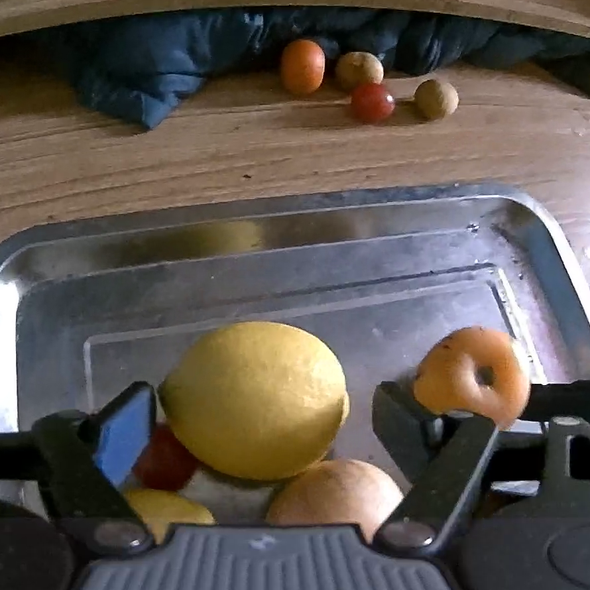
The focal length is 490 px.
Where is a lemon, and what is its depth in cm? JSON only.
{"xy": [254, 400], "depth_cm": 14.7}
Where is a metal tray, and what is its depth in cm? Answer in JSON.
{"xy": [81, 310], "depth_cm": 20.5}
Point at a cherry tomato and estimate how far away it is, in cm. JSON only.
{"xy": [372, 101], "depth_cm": 26.9}
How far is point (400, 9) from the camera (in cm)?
27.7
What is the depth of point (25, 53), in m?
0.280
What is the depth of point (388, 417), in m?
0.128
